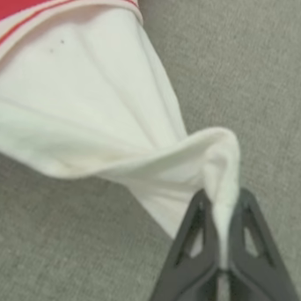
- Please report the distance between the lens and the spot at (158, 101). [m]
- Close to 0.168 m.
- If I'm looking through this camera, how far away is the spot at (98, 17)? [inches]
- Approximately 8.2 in.
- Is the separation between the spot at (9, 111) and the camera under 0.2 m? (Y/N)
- Y
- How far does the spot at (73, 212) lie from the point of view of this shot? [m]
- The spot at (73, 212) sits about 0.168 m away.
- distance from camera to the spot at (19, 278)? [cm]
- Somewhere near 15.3 cm.
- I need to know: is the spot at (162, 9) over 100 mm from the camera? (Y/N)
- Y
